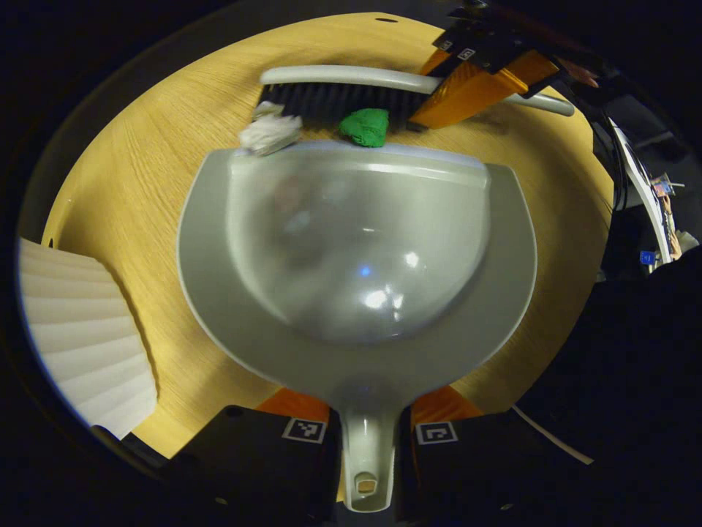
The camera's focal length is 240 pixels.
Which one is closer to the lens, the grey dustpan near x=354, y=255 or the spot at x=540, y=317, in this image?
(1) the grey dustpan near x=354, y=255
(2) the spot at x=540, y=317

1

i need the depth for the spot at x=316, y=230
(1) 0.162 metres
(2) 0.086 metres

1

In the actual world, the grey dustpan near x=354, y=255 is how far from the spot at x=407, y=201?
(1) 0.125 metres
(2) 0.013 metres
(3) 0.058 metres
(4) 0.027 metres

3

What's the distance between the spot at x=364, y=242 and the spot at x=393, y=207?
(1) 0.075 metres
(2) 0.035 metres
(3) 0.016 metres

2

